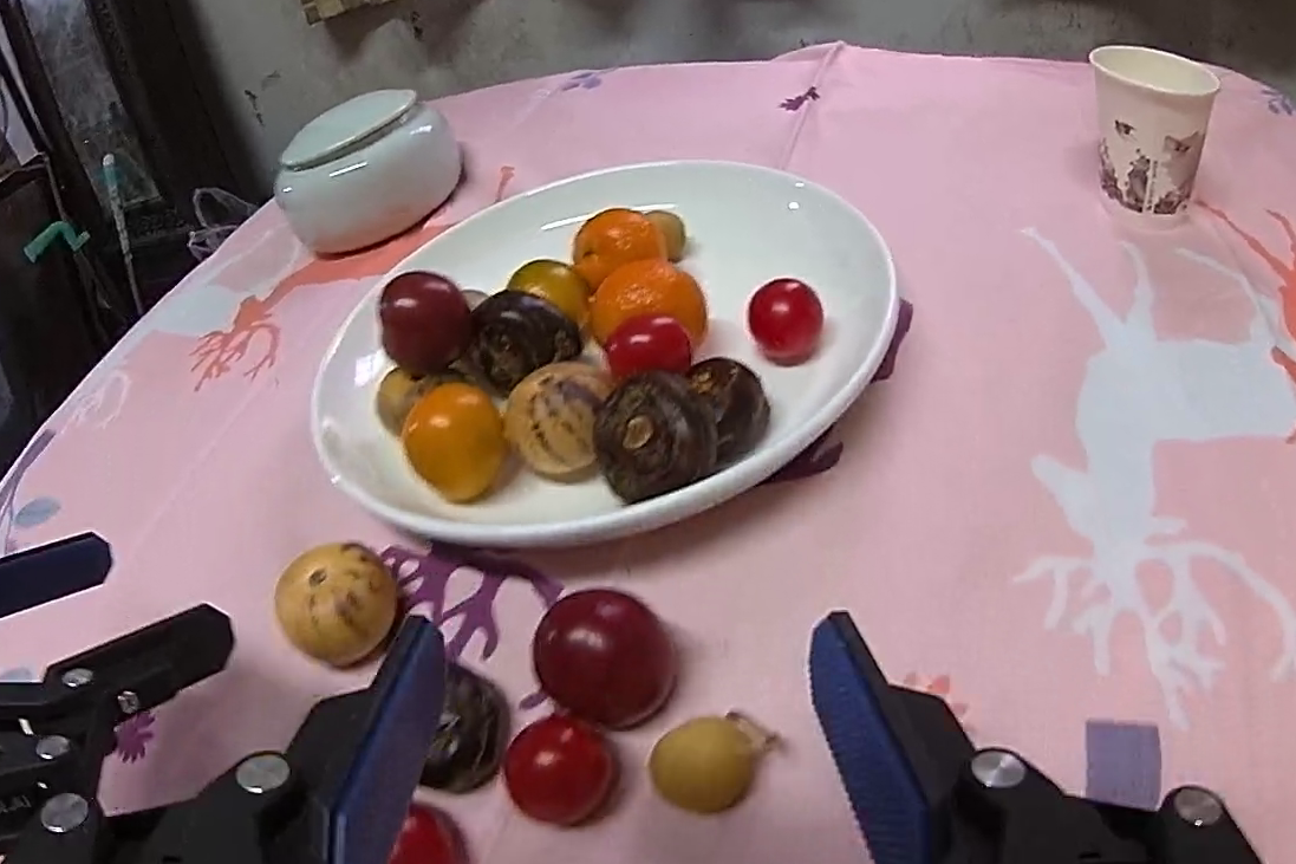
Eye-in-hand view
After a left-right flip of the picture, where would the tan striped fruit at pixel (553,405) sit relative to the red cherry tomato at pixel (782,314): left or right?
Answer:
right
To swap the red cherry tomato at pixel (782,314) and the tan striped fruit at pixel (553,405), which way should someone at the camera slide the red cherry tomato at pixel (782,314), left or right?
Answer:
left
